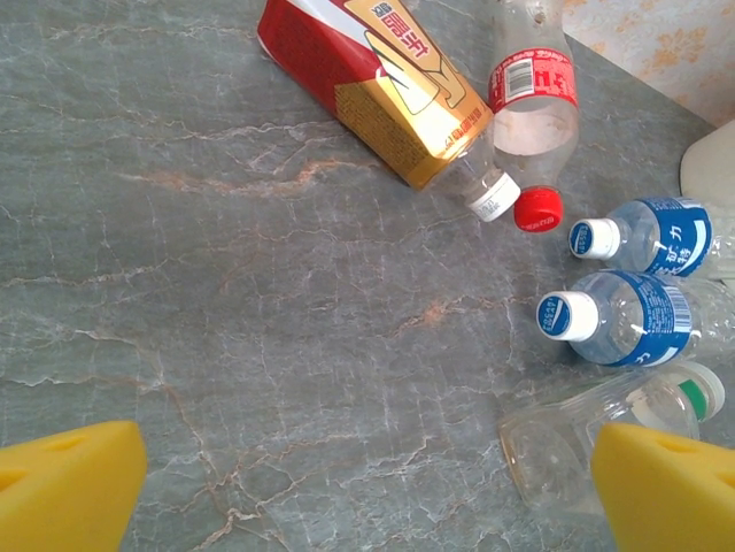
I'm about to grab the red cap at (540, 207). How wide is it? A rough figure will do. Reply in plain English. 0.03 m wide.
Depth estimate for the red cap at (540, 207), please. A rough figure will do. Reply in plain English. Looks like 0.29 m.
